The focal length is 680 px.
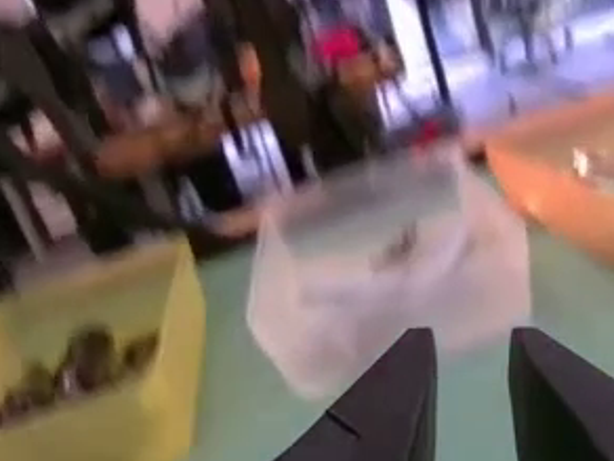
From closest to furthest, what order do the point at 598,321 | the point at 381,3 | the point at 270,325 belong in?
the point at 598,321 < the point at 270,325 < the point at 381,3

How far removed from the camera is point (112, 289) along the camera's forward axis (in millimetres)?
634

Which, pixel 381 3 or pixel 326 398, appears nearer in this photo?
pixel 326 398

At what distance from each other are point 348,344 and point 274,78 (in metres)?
0.313

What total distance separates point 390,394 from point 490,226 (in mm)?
459

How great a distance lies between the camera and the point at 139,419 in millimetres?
424

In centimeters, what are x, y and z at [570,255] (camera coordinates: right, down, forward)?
(20.2, 1.9, 50.1)

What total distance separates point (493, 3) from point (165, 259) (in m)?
4.129

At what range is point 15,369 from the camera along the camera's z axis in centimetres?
62.5

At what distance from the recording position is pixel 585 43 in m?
4.387

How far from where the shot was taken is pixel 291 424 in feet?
1.428

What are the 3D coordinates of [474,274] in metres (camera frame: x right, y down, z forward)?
(0.105, 0.027, 0.418)

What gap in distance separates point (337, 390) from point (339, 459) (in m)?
0.394

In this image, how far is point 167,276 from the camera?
2.089 feet

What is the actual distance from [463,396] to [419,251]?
21.6cm

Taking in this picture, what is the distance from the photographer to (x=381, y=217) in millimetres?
673

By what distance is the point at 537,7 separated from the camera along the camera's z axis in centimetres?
428.1

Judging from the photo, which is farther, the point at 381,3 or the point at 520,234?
the point at 381,3

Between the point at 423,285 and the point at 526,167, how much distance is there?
18.0 centimetres

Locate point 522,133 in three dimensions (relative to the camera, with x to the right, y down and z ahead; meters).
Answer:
(0.204, -0.092, 0.630)

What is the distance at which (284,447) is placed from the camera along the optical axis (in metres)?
0.417

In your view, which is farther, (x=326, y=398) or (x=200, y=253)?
(x=200, y=253)

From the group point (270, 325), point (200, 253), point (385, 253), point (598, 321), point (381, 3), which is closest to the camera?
point (598, 321)
